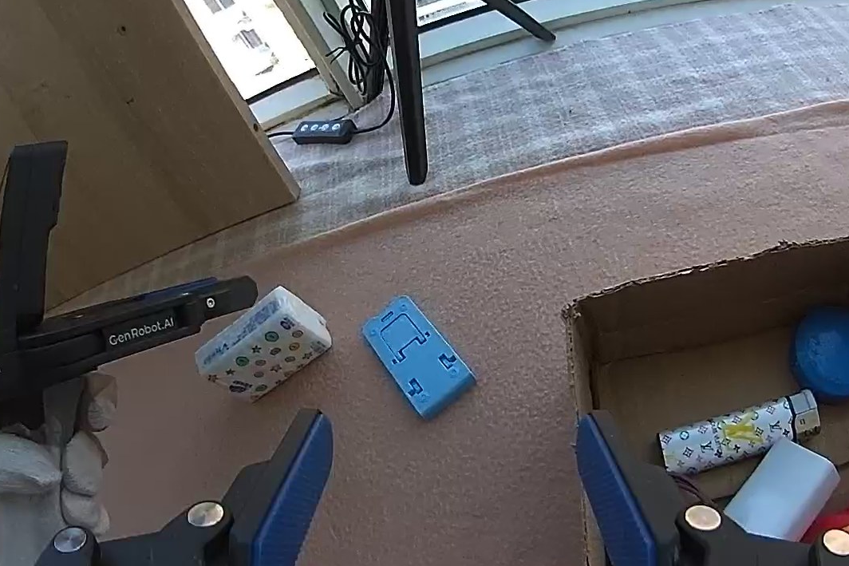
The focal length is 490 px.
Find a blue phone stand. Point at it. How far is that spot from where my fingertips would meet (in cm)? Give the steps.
Where the fingertips would meet: at (456, 427), depth: about 12.9 cm
Blue phone stand: at (417, 356), depth: about 27.9 cm
Ahead = object depth - fingertip depth = 27.9 - 12.9 = 15.0 cm
Right of the fingertips: about -2.1 cm
Down from the fingertips: about 0.1 cm
Straight-line distance = sqrt(ahead^2 + right^2 + down^2) = sqrt(15.0^2 + (-2.1)^2 + 0.1^2) = 15.1 cm
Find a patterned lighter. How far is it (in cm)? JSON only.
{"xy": [737, 434], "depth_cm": 18.8}
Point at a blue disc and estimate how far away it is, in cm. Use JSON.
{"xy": [836, 354], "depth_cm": 18.2}
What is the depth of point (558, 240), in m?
0.294
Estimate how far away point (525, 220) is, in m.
0.309
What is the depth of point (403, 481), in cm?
25.1
